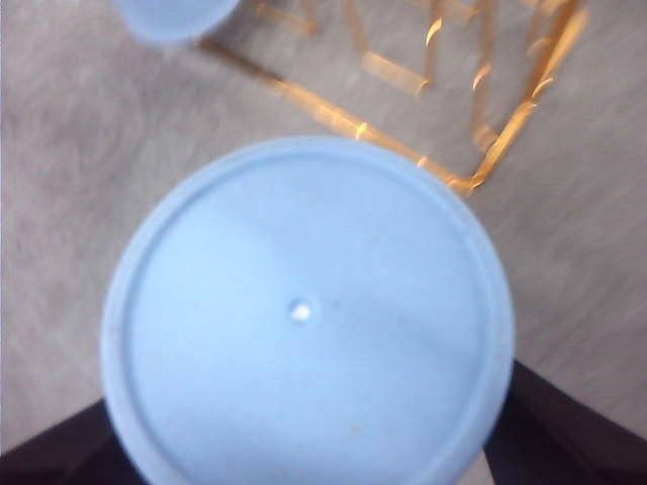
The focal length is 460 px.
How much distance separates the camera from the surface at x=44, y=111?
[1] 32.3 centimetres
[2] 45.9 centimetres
1
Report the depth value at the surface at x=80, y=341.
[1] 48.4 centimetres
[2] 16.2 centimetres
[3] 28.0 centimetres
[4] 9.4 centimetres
3
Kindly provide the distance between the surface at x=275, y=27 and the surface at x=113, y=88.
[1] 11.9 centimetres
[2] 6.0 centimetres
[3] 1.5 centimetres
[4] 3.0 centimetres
1
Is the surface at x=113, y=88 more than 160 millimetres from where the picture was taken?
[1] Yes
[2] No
1
